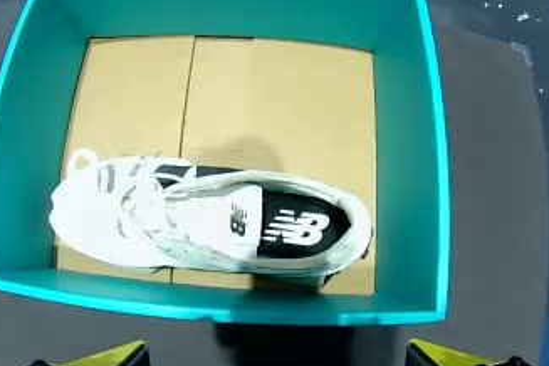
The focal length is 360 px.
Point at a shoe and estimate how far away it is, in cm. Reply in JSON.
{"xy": [130, 212], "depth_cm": 27.5}
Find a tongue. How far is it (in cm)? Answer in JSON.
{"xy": [220, 220], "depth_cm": 26.2}
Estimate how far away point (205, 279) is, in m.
0.348
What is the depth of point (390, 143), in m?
0.339
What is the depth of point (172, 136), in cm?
36.2
